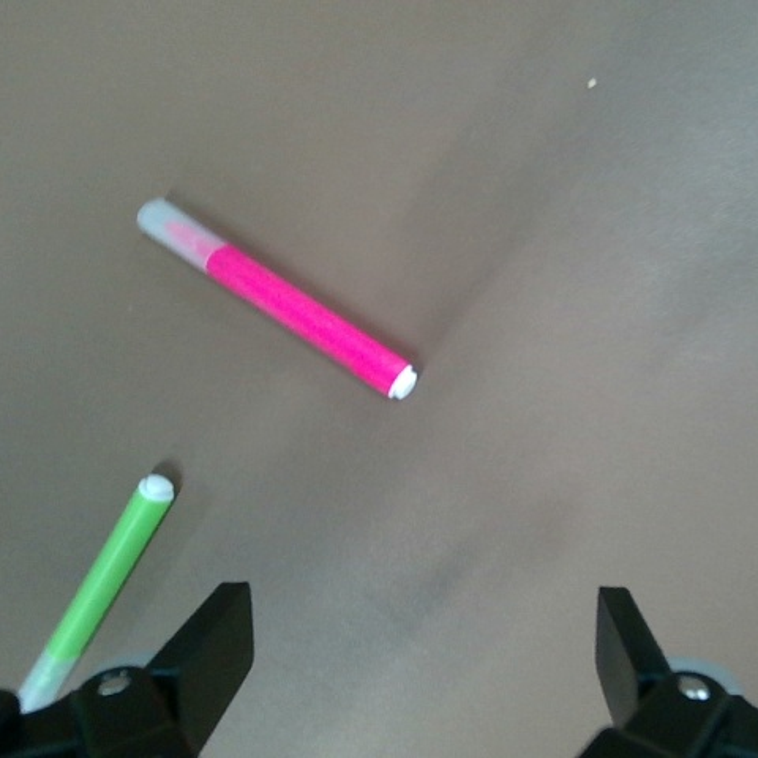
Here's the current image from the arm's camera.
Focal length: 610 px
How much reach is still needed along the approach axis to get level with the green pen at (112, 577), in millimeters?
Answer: It's 109 mm.
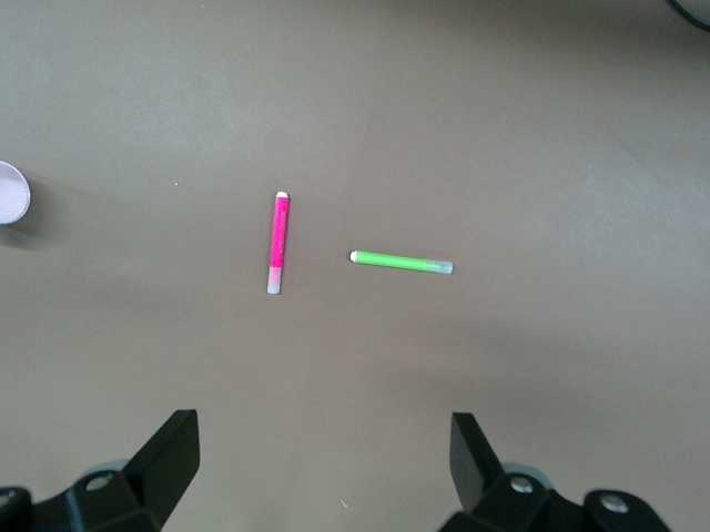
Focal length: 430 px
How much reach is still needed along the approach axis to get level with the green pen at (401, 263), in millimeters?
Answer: It's 405 mm.
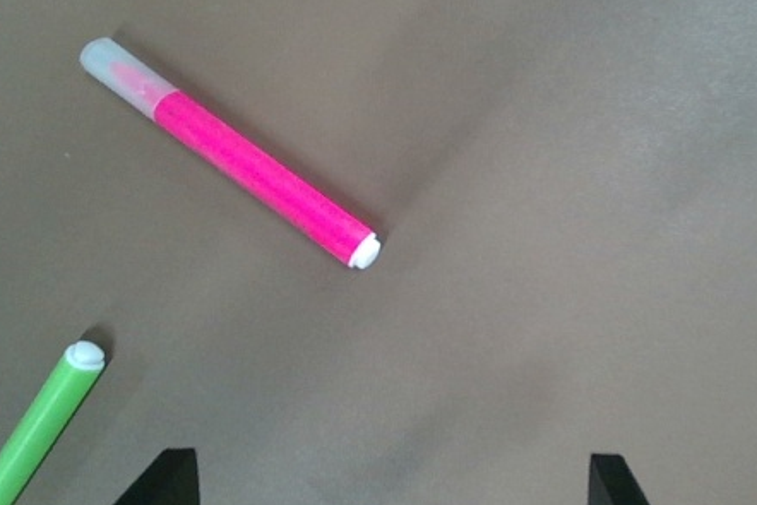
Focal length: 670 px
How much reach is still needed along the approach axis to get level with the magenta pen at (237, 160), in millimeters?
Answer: It's 91 mm.
